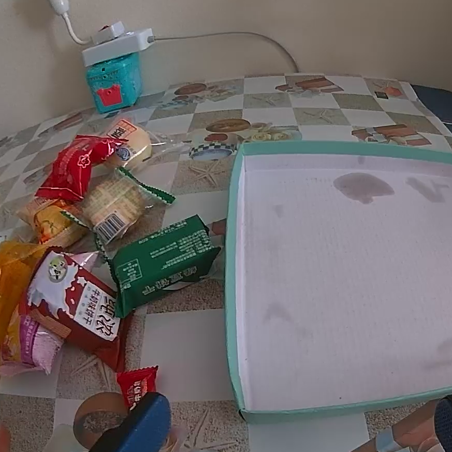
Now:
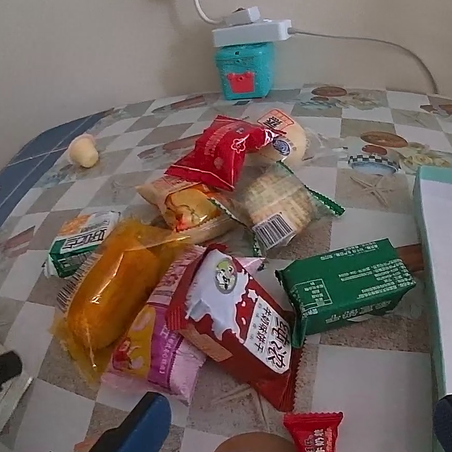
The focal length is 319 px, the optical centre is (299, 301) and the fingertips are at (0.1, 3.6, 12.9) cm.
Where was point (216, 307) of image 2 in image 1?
[49, 293]
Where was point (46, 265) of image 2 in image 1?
out of view
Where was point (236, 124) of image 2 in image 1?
[86, 141]
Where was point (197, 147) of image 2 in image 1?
[54, 168]
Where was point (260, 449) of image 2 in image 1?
[105, 406]
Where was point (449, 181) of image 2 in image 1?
[274, 152]
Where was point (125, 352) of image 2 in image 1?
[7, 344]
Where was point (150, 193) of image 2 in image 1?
[25, 215]
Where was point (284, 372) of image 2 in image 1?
[113, 339]
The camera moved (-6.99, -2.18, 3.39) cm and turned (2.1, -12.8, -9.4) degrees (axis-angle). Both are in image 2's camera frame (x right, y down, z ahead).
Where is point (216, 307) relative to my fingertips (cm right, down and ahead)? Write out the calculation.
In image 1: (49, 293)
Lens distortion: too large to triangulate
Depth by eye: about 13.4 cm
Right of the camera = (x - centre x) * depth / focal length = (216 - 299) * 13.4 / 319 = -3.5 cm
Down from the camera = (y - centre y) * depth / focal length = (307 - 301) * 13.4 / 319 = 0.3 cm
Offset = (right, down, depth) - fingertips = (-3.5, 0.3, 13.4) - (0.1, 3.6, 12.9) = (-3.6, -3.3, 0.5) cm
Between the fingers? no
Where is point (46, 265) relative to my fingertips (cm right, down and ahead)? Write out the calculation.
In image 1: out of view, so can't triangulate
Depth by eye: about 19.8 cm
Right of the camera: about -20.7 cm
Down from the camera: about -2.9 cm
Offset = (right, down, depth) - fingertips = (-20.7, -2.9, 19.8) - (0.1, 3.6, 12.9) = (-20.8, -6.5, 6.9) cm
Between the fingers? no
